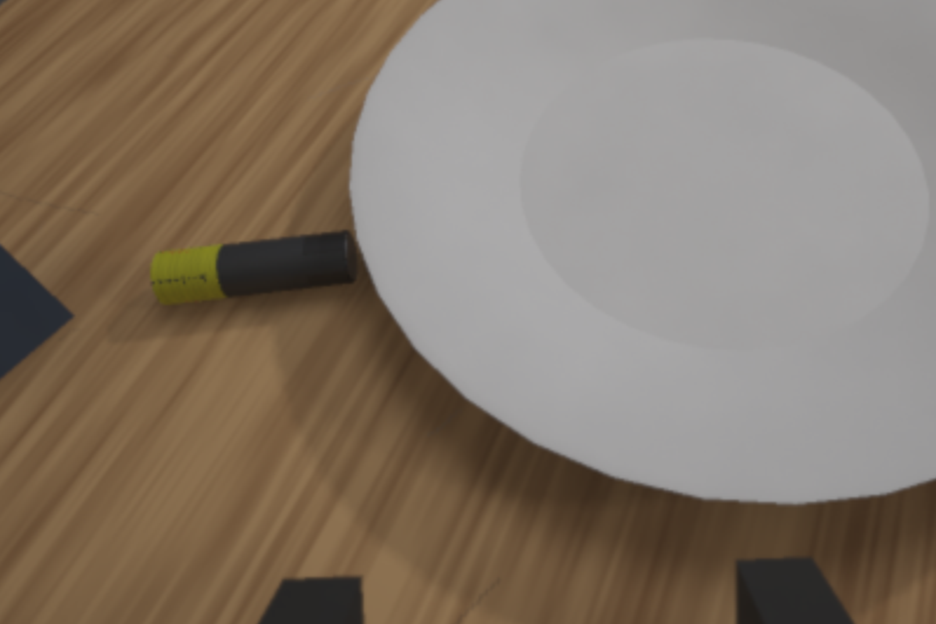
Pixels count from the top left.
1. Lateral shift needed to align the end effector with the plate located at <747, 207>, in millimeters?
56 mm right
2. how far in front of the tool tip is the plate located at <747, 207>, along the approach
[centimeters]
around 11.1 cm
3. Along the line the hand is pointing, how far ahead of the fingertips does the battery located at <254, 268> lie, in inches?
around 3.9 in
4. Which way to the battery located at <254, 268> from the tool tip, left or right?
left
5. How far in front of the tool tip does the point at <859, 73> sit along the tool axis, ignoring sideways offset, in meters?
around 0.142 m
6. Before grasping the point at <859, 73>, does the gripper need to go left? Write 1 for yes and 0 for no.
0
